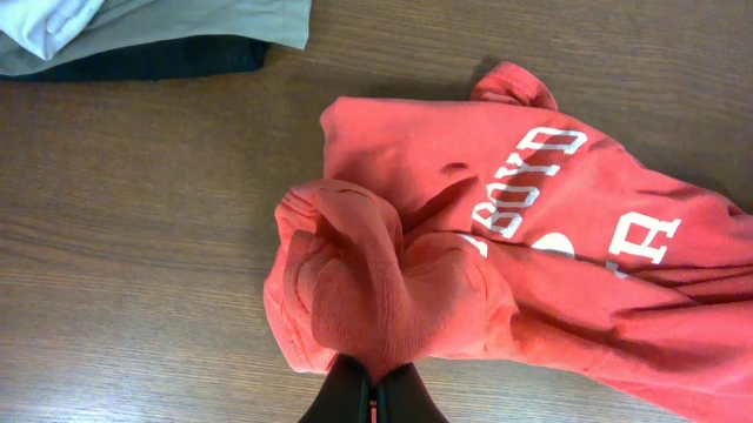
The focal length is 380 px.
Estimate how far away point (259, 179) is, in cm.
28.6
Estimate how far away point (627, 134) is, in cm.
30.5
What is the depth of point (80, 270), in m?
0.28
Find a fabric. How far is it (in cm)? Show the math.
Location: (487, 240)
Opposite edges: (508, 358), (542, 83)
Apparent span = sqrt((542 - 508)^2 + (358 - 83)^2) = 277 px
Real span ≈ 20.9 cm
Distance = focal length * real span / apparent span = 380 * 20.9 / 277 = 28.7 cm
